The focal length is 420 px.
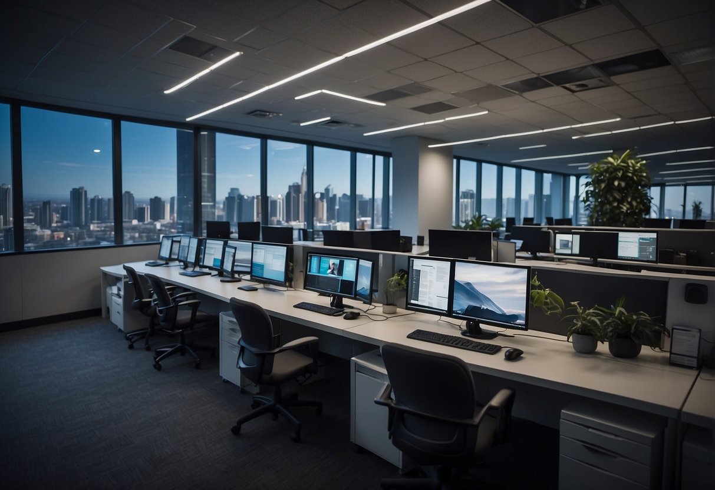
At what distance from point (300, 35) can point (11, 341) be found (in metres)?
4.63

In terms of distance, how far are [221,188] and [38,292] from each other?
3.11 m

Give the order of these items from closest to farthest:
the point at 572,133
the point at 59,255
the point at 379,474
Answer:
1. the point at 379,474
2. the point at 59,255
3. the point at 572,133

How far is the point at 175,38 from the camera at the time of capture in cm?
350

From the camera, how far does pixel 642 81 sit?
15.5ft

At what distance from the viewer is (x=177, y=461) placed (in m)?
2.41

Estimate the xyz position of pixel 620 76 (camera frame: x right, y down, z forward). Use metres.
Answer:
(2.88, -1.84, 4.53)

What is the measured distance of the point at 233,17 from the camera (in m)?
3.12

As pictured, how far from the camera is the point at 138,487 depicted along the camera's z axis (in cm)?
218

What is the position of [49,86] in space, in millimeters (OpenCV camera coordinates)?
(-3541, -1821, 4777)

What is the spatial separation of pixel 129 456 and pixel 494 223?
778 centimetres

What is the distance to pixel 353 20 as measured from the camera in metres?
3.17

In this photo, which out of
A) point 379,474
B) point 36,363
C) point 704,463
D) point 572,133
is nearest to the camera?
point 704,463

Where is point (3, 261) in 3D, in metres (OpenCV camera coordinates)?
(-4.35, 0.21, 5.11)

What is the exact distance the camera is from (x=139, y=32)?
11.1 feet

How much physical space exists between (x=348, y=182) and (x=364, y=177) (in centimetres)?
53

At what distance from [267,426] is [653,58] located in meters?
4.77

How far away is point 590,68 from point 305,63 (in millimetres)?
2945

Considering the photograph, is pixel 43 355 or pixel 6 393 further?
pixel 43 355

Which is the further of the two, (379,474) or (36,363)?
(36,363)

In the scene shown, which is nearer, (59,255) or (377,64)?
(377,64)

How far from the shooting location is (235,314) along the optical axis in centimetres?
265

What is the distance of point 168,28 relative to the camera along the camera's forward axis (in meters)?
3.32
